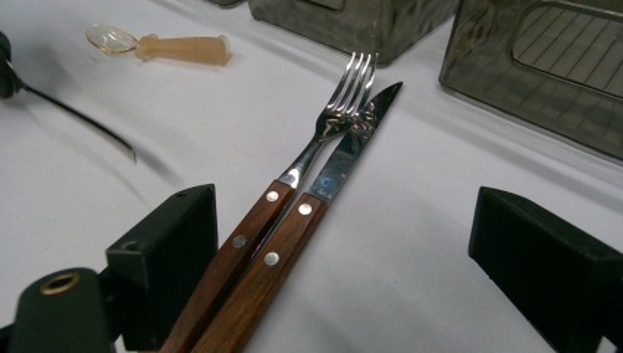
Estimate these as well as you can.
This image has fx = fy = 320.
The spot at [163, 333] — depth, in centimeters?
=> roughly 6.7 centimeters
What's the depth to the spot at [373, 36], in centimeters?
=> roughly 20.9 centimeters
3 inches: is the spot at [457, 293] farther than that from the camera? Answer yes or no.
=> yes
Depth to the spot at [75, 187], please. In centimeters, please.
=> roughly 18.2 centimeters
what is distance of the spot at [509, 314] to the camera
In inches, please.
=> roughly 4.7 inches
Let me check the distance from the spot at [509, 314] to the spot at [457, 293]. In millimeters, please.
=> roughly 19 millimeters
